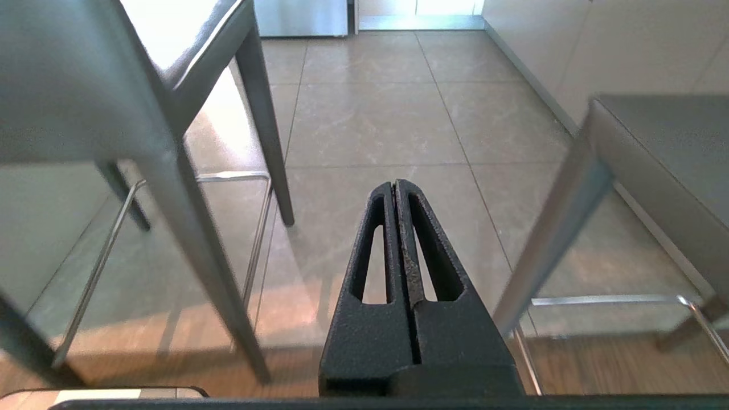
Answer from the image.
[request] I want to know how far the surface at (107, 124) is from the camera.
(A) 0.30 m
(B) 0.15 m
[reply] (A)
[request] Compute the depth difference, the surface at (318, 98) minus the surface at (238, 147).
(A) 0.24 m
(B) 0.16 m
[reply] (A)
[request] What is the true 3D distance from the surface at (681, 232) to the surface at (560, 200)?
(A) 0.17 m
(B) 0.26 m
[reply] (A)
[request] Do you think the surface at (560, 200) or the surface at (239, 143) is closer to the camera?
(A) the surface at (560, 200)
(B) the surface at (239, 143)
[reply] (A)
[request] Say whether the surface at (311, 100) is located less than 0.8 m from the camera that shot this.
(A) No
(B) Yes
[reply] (A)
